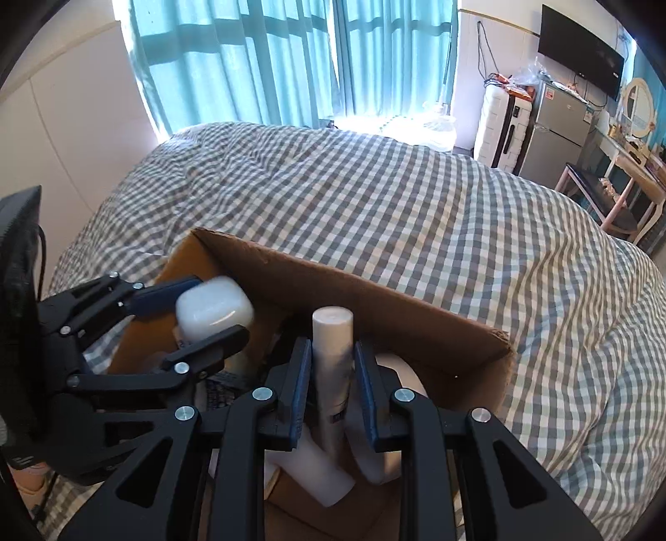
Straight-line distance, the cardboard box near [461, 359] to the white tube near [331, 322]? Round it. The distance separating the cardboard box near [461, 359] and the white tube near [331, 322] is roughly 9 centimeters.
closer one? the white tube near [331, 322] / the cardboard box Of the white tube near [331, 322] and the cardboard box, the shallower in depth is the white tube.
